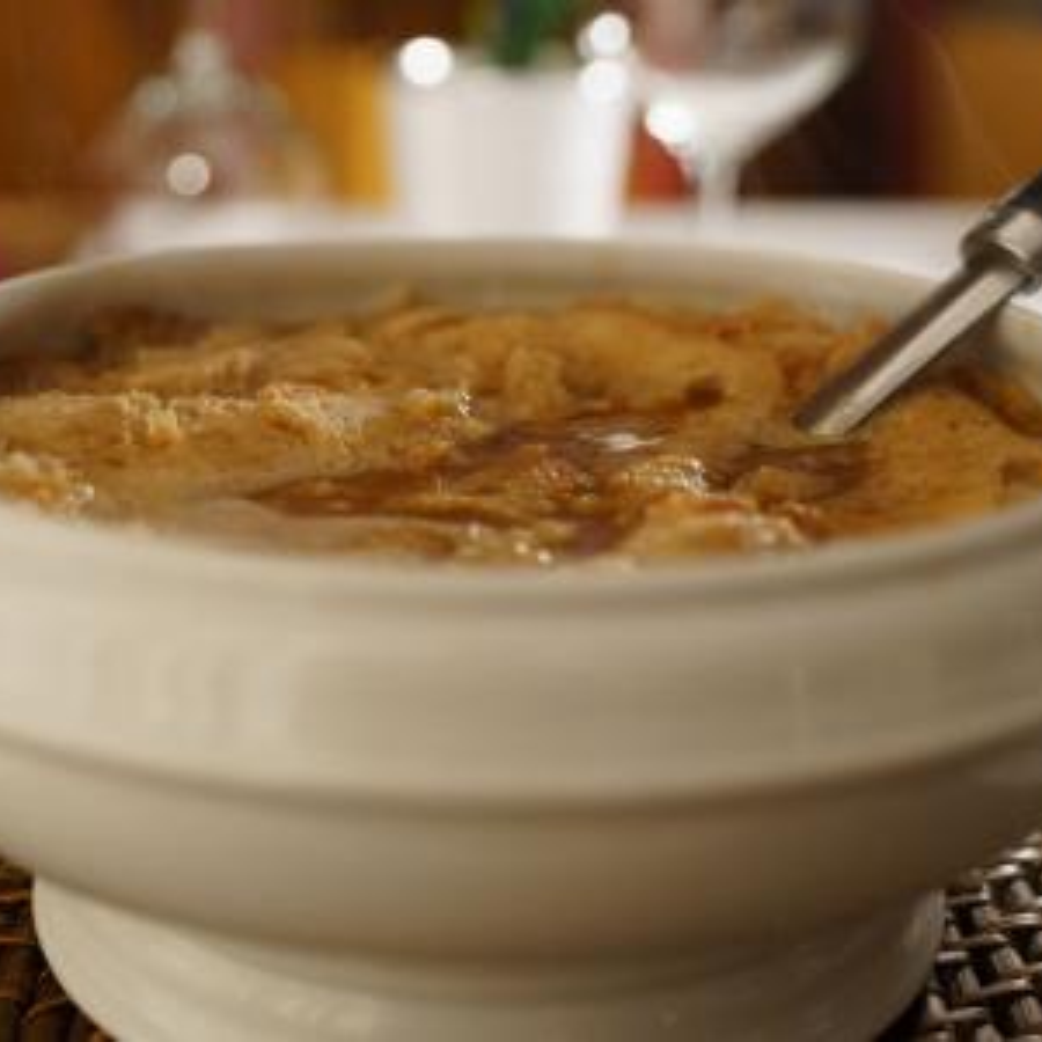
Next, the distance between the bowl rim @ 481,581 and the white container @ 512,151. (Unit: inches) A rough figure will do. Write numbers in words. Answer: Twenty-two inches
